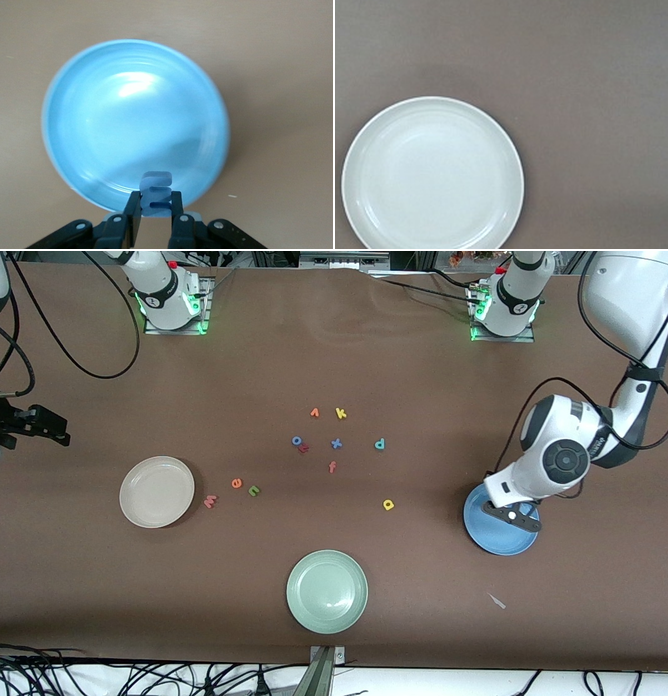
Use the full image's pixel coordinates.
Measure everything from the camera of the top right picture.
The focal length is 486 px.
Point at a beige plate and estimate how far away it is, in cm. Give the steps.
Location: (433, 184)
Edges: (341, 186), (524, 186)
Apparent size = 524 - 341 = 183 px
Real size ≈ 20.3 cm
Depth = focal length · real size / apparent size = 486 · 20.3 / 183 = 53.9 cm
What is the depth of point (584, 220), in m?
0.559
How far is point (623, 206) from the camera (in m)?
0.556
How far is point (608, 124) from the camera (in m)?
0.545
